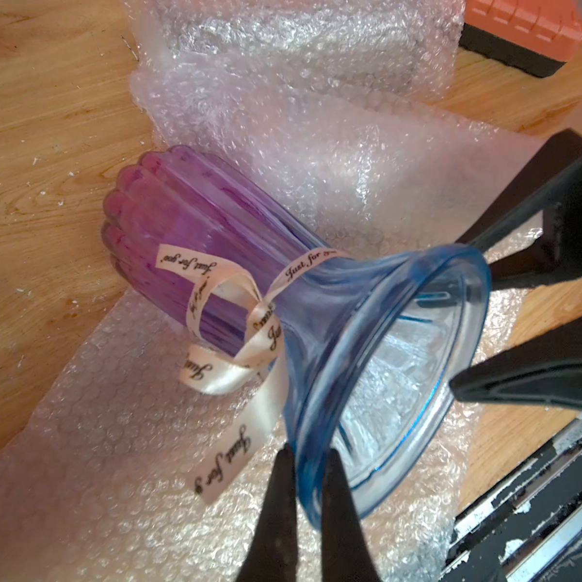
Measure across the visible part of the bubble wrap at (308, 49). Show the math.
Physical span ≈ 25.7 cm
Edge pixels: (142, 49), (456, 49)
Span in the image = 456 - 142 = 314 px
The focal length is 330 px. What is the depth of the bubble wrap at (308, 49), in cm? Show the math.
Depth = focal length × physical span / span in the image = 330 × 25.7 / 314 = 27.0 cm
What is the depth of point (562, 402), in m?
0.118
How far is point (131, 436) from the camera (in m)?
0.237
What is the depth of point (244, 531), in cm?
23.0
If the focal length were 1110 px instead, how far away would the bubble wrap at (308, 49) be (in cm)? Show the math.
Depth = focal length × physical span / span in the image = 1110 × 25.7 / 314 = 90.9 cm
